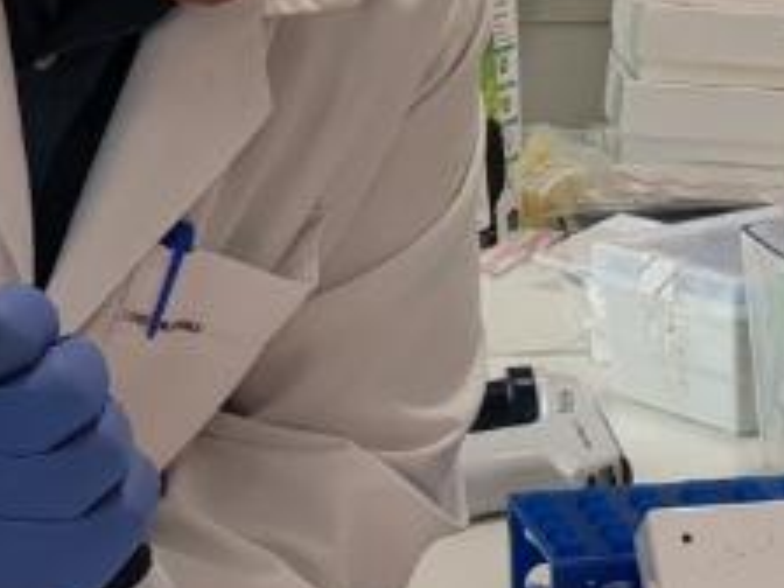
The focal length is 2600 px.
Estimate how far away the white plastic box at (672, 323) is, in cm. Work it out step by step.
Edge pixels: (728, 213), (729, 436)
Actual size ≈ 13.9 cm
Size in pixels = √((729 − 728)² + (436 − 213)²) = 223 px
Distance from the camera = focal length × actual size / size in pixels = 2600 × 13.9 / 223 = 162.1 cm
